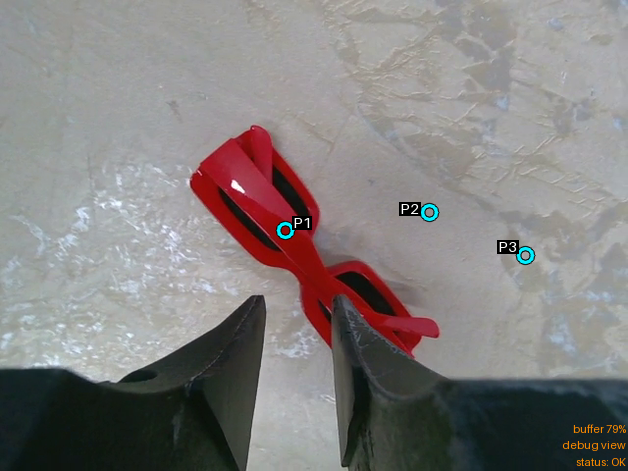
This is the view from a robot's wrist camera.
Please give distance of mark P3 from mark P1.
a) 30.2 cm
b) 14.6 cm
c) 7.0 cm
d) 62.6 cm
b
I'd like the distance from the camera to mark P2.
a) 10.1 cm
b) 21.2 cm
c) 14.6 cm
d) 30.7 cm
b
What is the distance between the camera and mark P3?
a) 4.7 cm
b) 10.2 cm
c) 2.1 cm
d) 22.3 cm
d
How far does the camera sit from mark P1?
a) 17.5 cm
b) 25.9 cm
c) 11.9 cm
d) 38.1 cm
a
